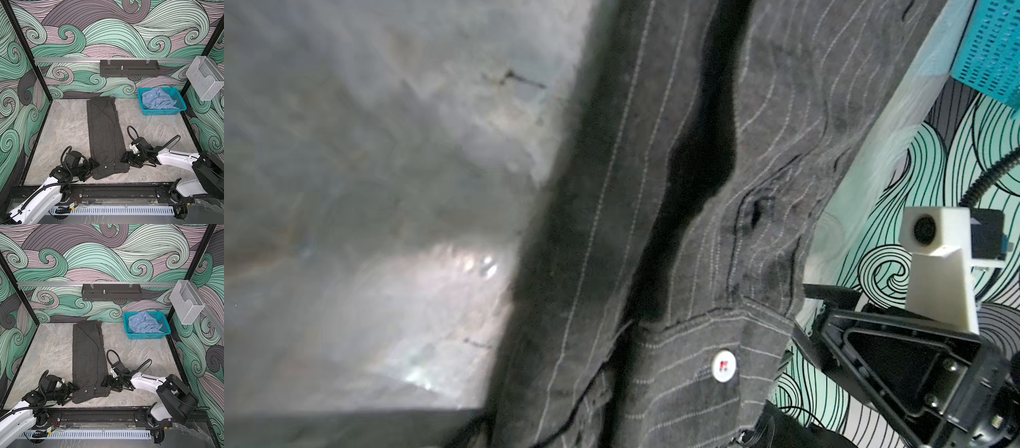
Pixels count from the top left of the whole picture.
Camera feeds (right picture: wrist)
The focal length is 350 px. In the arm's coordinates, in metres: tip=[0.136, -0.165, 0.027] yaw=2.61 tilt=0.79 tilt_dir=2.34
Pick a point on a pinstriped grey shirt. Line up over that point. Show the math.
Pinstriped grey shirt: at (777, 98)
Where the gripper would land: (591, 391)
Offset right in the picture ≈ 0.068 m
Offset up in the picture ≈ 0.066 m
Picture right, in the arm's axes = (cos(yaw), sin(yaw)) = (cos(2.61), sin(2.61)) = (-0.862, 0.507)
Picture up, in the arm's axes = (-sin(yaw), cos(yaw)) = (-0.507, -0.862)
Move = offset right * picture right + offset up * picture up = 0.068 * (-0.862, 0.507) + 0.066 * (-0.507, -0.862) = (-0.092, -0.022) m
Target = tip + move = (0.136, -0.165) + (-0.092, -0.022) = (0.044, -0.187) m
Distance to move = sqrt((-0.092)^2 + (-0.022)^2) = 0.095 m
Lined up before moving (within 0.02 m)? 0.095 >= 0.02, so no
